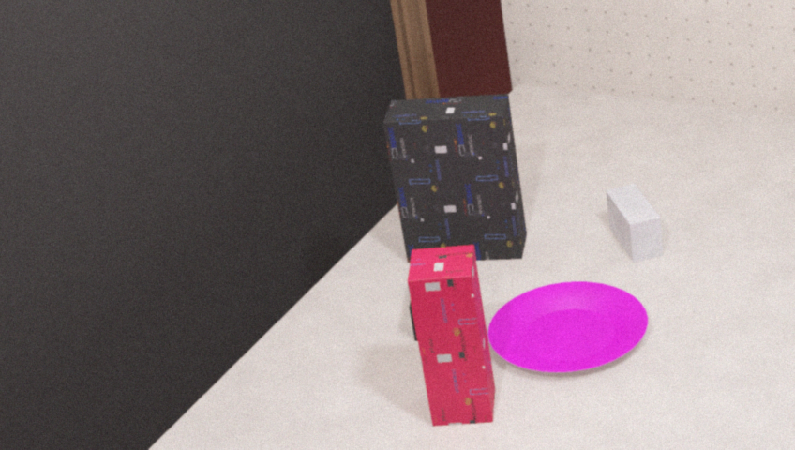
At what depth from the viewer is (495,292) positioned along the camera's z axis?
2278 millimetres

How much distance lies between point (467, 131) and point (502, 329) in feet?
0.866

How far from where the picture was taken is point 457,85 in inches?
190.28

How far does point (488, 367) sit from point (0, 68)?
690 millimetres

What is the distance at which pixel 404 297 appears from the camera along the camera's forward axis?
90.61 inches

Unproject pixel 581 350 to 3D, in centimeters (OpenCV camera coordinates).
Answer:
(22.4, 15.2, 213.1)

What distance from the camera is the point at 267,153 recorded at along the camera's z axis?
262.7 cm

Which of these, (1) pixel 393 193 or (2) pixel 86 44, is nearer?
(2) pixel 86 44

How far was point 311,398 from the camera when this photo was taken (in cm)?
213.6

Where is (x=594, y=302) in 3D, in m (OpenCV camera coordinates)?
(0.249, 0.098, 2.208)

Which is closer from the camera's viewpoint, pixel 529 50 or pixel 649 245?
pixel 649 245

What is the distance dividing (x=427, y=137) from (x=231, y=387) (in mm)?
409

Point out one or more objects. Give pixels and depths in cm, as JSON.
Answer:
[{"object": "plate", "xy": [567, 326], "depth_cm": 217.9}]

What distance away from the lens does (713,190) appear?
241.8 cm

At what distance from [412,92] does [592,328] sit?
149.9cm

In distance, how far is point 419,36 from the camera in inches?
141.31

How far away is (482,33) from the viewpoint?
5.108 metres

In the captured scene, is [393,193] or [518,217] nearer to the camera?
[518,217]
